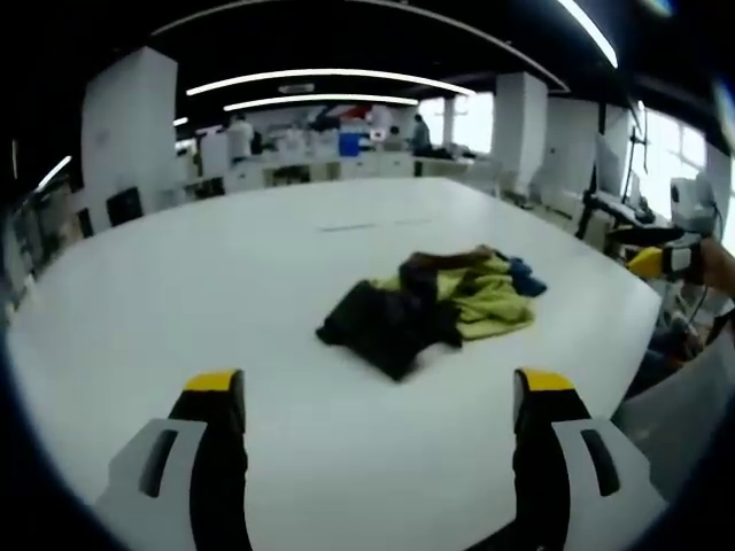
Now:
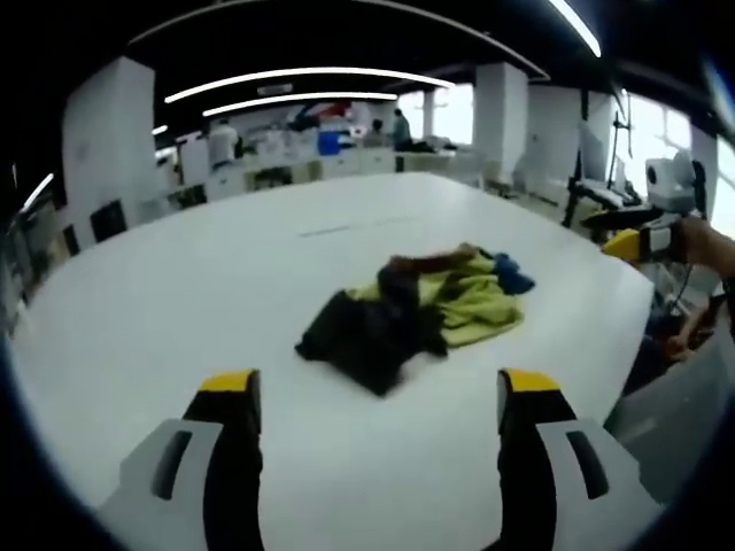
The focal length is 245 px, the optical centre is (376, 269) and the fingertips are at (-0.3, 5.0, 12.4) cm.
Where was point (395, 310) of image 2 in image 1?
[415, 301]
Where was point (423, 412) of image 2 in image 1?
[437, 399]
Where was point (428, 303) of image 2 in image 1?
[446, 298]
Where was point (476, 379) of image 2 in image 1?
[489, 371]
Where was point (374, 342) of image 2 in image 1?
[394, 330]
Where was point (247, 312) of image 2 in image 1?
[267, 298]
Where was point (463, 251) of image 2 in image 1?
[480, 252]
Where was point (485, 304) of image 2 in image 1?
[499, 302]
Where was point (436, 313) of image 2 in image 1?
[453, 308]
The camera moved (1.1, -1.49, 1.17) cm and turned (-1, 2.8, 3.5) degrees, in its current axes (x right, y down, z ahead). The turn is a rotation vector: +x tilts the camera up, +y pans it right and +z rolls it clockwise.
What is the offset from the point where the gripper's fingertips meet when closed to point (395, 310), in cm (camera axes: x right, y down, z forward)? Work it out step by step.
Match in image 1: (415, 301)
Lens distortion: small
With the camera's turn undone = (415, 301) rotated by (1, -2.8, -3.5) degrees = (404, 294)
Shift in y = 294 - 310 = -16 px
Pixels from centre = 294 - 269 = 25 px
Depth = (focal length · move down - pixels from centre · move ahead) / shift = (245 · (-1.49) - 25 · 1.17) / (-16) = (-365.05 - 29.25) / (-16) = -394.3 / (-16) = 24.6 cm
Right of the camera = (x - centre x) · depth / focal length = (395 - 376) · 24.6 / 245 = 1.9 cm
Down from the camera = (y - centre y) · depth / focal length = (310 - 269) · 24.6 / 245 = 4.1 cm
Offset = (right, down, depth) - fingertips = (1.9, 4.1, 24.6) - (-0.3, 5.0, 12.4) = (2.2, -0.9, 12.2) cm
Between the fingers? no
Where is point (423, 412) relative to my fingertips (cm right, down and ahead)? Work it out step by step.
Match in image 1: (437, 399)
Lens distortion: too large to triangulate
Depth ≈ 18.6 cm
Right of the camera ≈ 4.1 cm
Down from the camera ≈ 12.6 cm
Offset = (right, down, depth) - fingertips = (4.1, 12.6, 18.6) - (-0.3, 5.0, 12.4) = (4.4, 7.6, 6.2) cm
Between the fingers? no
